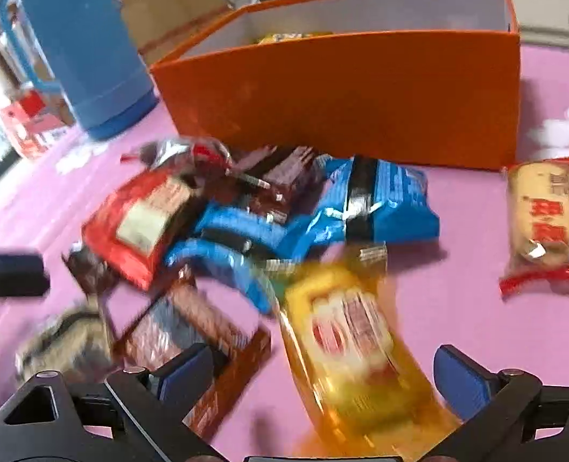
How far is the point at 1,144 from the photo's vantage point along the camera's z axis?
85.99 inches

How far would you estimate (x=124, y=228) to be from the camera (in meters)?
0.269

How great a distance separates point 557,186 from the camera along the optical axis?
0.651 feet

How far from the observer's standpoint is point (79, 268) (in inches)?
11.23

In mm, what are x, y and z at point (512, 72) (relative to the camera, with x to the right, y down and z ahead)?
(132, -97, 197)

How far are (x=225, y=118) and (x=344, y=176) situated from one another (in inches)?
5.14

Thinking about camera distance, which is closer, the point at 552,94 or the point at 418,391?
the point at 418,391

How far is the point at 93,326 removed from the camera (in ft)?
0.775

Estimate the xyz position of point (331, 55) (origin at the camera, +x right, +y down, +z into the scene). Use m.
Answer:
(0.028, -0.114, 0.242)

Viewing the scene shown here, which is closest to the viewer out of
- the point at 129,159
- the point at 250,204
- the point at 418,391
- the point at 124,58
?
the point at 418,391

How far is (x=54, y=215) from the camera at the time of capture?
1.366 ft

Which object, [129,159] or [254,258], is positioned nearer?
[254,258]

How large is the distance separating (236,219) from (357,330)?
4.97 inches

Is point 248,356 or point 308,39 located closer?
point 248,356

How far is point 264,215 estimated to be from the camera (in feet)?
0.831

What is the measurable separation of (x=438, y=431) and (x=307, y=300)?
8.3 centimetres

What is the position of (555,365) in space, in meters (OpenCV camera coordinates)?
(0.127, 0.063, 0.150)

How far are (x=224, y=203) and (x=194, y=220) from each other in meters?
0.030

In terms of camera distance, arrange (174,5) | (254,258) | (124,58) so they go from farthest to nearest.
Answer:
(174,5), (124,58), (254,258)

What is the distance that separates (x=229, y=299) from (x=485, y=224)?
0.538 ft

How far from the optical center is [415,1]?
332 mm

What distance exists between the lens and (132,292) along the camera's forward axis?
27.5 centimetres

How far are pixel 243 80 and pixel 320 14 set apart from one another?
16.9cm
